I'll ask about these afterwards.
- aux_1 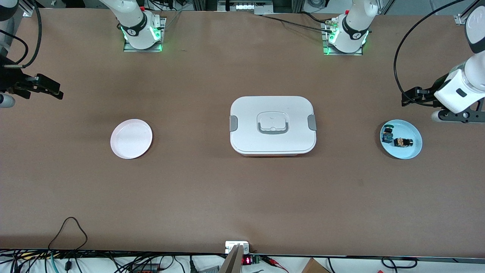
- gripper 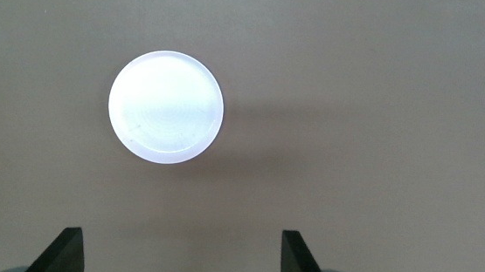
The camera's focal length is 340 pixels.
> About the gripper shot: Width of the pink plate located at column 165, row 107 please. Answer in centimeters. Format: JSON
{"answer_cm": 18.5}
